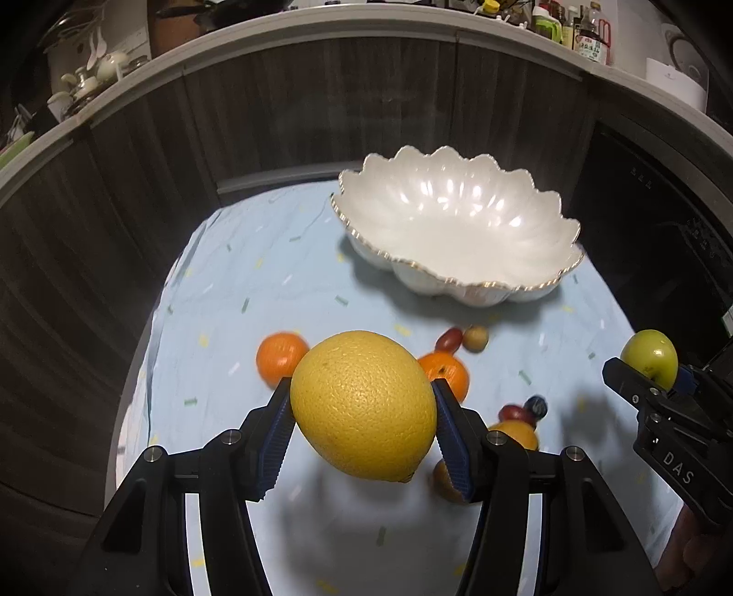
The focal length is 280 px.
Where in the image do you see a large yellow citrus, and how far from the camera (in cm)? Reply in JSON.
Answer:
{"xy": [362, 404], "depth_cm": 8.3}

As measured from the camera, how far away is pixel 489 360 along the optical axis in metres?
0.23

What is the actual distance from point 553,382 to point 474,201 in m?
0.27

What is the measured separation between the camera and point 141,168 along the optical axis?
50.0 cm

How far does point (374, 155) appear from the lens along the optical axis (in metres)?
0.33

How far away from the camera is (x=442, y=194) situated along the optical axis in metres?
0.37

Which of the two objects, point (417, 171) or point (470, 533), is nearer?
point (470, 533)

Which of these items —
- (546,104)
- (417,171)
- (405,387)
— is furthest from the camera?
(546,104)

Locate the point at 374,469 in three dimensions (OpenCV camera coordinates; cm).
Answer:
(0.4, 5.1, 8.1)

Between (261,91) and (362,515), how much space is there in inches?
27.25

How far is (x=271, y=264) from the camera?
30.7 centimetres

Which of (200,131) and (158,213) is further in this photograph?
(158,213)

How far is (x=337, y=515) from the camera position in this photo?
0.507 ft

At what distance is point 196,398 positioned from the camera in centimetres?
20.7

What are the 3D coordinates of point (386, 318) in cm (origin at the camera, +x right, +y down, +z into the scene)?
(2.1, 0.6, 25.8)

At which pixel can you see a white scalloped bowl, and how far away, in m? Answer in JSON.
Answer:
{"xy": [458, 229], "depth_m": 0.335}

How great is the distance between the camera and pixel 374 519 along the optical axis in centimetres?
15.2

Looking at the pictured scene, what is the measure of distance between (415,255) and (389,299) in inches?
2.73

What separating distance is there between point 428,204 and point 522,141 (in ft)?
1.46
